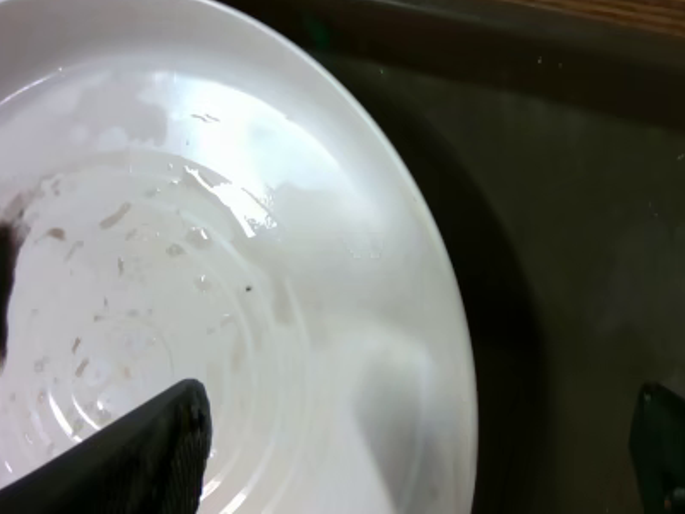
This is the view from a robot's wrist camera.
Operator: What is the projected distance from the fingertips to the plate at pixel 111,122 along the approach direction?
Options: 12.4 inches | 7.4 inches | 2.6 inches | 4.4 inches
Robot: 2.6 inches
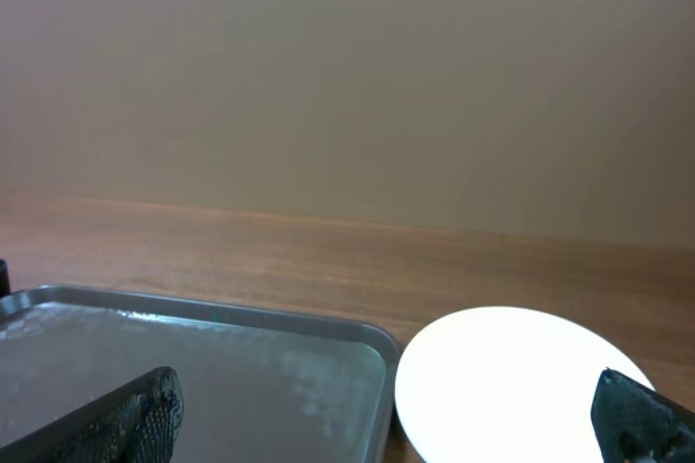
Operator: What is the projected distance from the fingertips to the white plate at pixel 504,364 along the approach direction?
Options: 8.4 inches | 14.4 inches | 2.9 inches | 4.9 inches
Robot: 8.4 inches
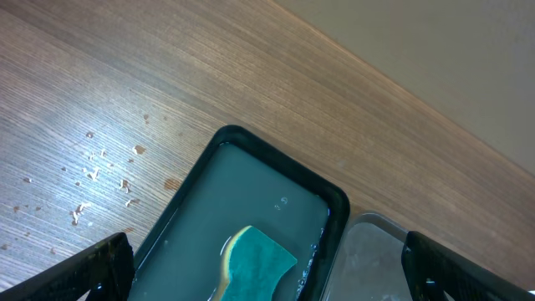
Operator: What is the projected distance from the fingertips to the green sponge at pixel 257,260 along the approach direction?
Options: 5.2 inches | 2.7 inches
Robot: 5.2 inches
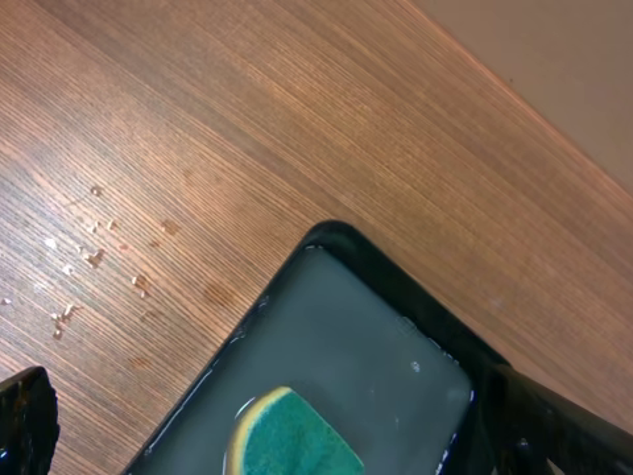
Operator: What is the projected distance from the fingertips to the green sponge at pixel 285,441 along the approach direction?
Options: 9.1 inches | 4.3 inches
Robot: 4.3 inches
